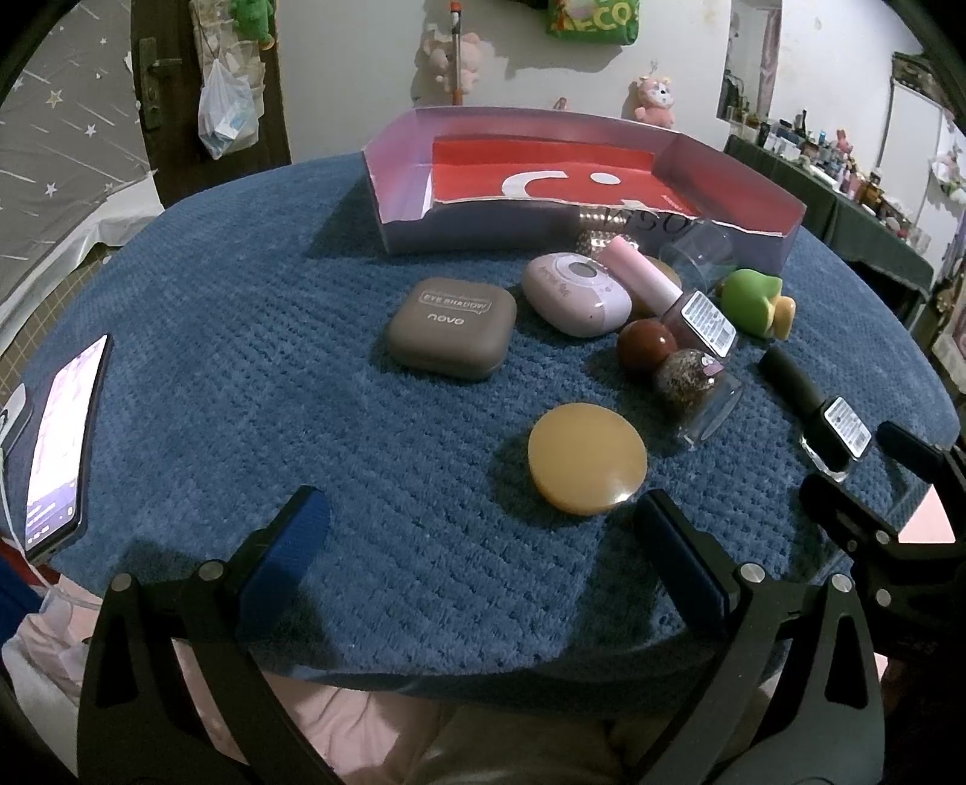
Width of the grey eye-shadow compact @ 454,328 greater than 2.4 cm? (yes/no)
Yes

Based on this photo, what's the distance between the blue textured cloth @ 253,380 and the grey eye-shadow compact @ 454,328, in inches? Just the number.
4

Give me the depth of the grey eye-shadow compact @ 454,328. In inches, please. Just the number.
6

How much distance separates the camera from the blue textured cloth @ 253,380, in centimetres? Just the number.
15

